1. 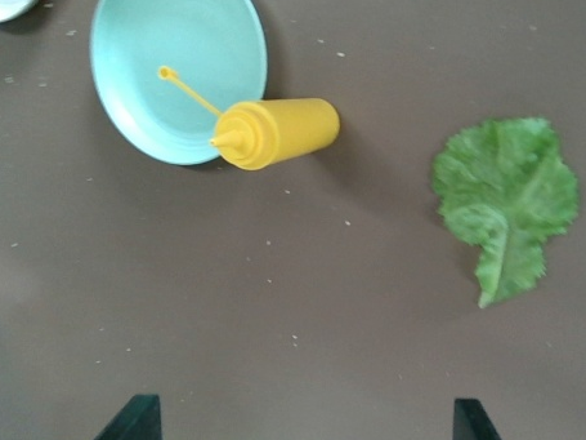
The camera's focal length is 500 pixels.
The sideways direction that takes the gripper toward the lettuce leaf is right.
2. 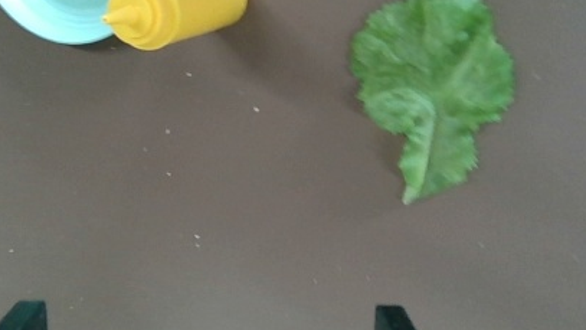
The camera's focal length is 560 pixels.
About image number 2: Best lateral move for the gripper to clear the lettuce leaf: left.
